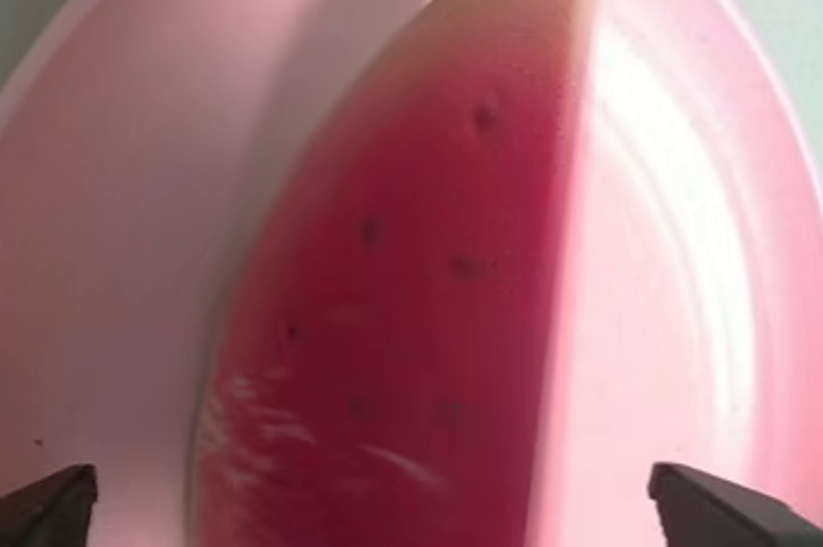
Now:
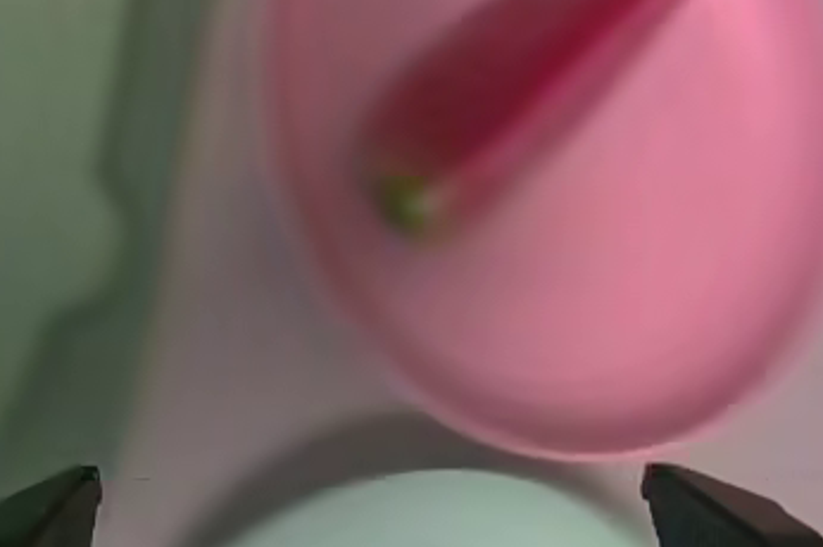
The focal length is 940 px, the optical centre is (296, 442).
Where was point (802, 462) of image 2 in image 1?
out of view
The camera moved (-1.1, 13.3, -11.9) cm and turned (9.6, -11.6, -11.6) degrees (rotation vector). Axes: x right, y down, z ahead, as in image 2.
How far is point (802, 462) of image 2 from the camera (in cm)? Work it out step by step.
In image 1: out of view, so can't triangulate
Depth by eye ≈ 31.7 cm
